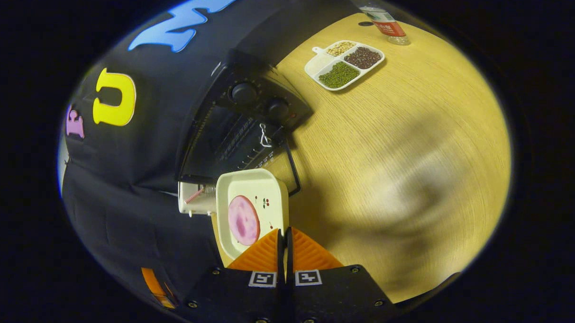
**Question:** Camera-to-plate @ (252, 183) range?
**Answer:** Close to 7.2 inches.

**Question:** Tell me the distance between point (334, 258) and the counter @ (404, 150).
**Answer:** About 6.8 inches.

**Question:** If you stretched a string from the plate @ (252, 183) straight to point (183, 97), how long would it be?
**Answer:** Looks like 23.7 inches.

**Question:** Compare the depth of the counter @ (404, 150) and point (322, 110). Which is farther?
**Answer:** The more distant is point (322, 110).

**Question:** How far from the camera would you say point (195, 96) is?
**Answer:** Its depth is about 19.6 inches.

**Question:** Which of point (269, 144) and point (334, 258) is the camera farther from?
**Answer:** Point (269, 144) is the farther one.

